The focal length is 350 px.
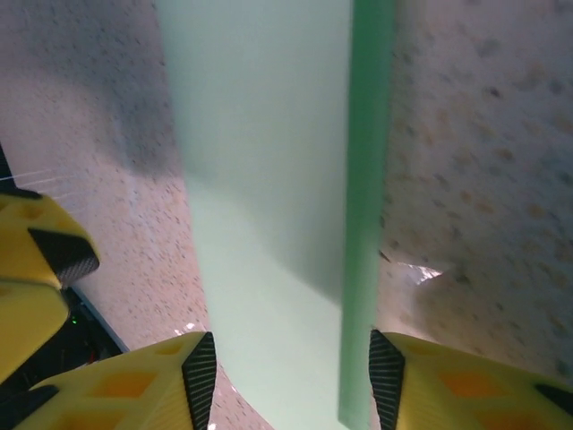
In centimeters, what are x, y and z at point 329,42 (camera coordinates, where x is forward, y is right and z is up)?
(8.9, 1.0, 4.5)

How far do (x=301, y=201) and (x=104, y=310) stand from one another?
36.1 cm

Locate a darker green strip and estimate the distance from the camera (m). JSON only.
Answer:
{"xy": [367, 179], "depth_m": 0.094}

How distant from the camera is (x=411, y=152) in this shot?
83 mm

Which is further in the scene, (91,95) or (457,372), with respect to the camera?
(91,95)

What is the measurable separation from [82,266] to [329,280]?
9.8 centimetres

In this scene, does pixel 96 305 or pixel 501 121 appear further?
pixel 96 305

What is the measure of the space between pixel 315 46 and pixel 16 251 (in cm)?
13.1

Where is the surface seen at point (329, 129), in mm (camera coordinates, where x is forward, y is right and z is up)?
(97, 11, 25)

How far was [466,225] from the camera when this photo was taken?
7.9 cm

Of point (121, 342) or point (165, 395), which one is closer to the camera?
point (165, 395)

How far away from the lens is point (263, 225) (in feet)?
0.433

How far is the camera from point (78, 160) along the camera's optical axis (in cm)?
27.4

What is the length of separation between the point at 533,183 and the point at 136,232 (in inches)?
8.74

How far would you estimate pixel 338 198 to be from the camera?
103 mm

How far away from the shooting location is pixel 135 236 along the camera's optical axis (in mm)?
235

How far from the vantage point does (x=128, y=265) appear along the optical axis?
10.56 inches

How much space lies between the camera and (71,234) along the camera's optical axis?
0.132m
